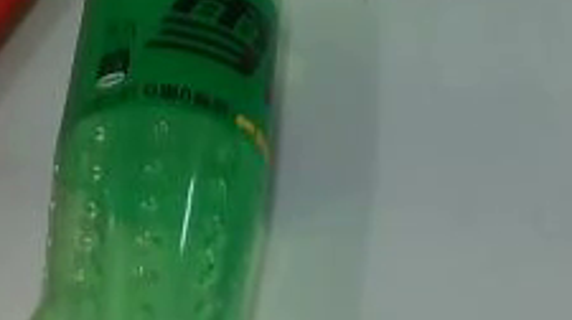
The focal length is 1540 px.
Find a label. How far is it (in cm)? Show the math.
Pixel: (179, 31)
Edge pixels: (82, 29), (272, 63)
Span in the image = sqrt((272 - 82)^2 + (63 - 29)^2) = 193 px
Real span: about 5.7 cm
Distance from the camera = focal length * real span / span in the image = 1540 * 5.7 / 193 = 45.5 cm
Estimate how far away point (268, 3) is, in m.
0.483
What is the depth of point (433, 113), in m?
0.501
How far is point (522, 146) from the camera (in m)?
0.490
